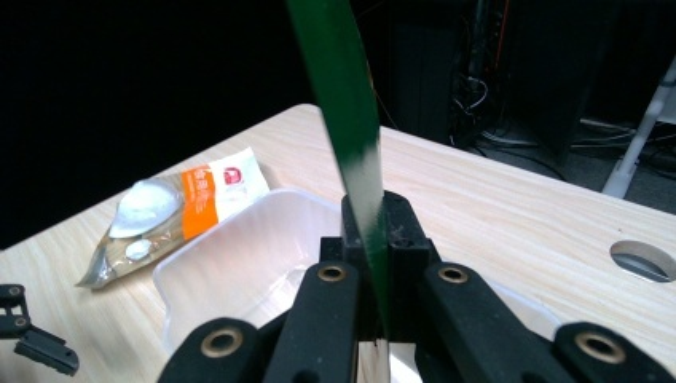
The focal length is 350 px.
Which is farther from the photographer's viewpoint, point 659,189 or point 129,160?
point 659,189

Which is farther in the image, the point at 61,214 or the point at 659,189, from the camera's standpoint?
the point at 659,189

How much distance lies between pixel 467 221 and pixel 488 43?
1363mm

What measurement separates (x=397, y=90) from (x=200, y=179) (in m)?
1.232

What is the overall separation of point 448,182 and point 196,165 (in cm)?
36.5

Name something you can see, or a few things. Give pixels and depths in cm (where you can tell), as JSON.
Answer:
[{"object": "tub", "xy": [238, 264], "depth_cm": 29.0}, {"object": "thin green strip", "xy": [351, 118]}]

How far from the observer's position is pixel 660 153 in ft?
4.804

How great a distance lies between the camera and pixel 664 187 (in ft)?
4.439

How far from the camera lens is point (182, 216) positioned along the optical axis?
0.370 metres

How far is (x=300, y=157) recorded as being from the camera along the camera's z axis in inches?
20.12

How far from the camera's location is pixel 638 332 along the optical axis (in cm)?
26.0

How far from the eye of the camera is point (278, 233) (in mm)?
309

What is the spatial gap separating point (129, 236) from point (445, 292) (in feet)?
1.252

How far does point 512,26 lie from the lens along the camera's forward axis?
1.443 metres

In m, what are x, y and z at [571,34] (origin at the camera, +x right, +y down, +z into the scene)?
(0.790, -0.530, 1.160)

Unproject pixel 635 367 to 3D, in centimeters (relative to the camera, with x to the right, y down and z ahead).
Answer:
(4.2, 2.5, 4.9)

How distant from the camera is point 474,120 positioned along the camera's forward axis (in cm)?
157.9

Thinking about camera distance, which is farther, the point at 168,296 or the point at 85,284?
the point at 85,284
